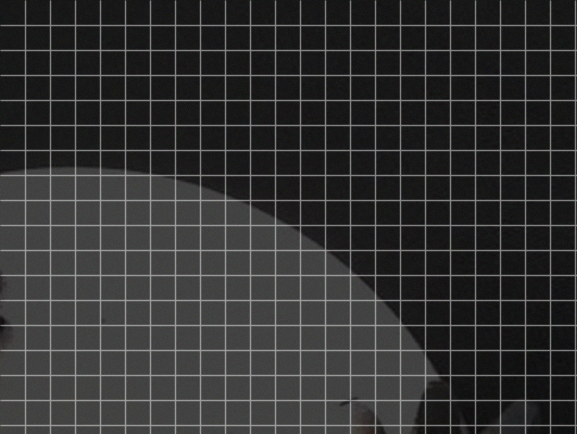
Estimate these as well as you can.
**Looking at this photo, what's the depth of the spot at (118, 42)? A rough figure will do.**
around 15 cm

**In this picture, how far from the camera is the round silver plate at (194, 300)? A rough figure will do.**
around 14 cm

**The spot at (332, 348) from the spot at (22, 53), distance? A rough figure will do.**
around 8 cm

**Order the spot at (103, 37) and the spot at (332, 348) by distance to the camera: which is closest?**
the spot at (332, 348)

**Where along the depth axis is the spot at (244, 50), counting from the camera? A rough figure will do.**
around 15 cm

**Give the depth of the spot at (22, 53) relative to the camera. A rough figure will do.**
around 16 cm

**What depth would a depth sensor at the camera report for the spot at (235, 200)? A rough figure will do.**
around 14 cm

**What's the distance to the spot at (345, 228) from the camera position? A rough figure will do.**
around 14 cm

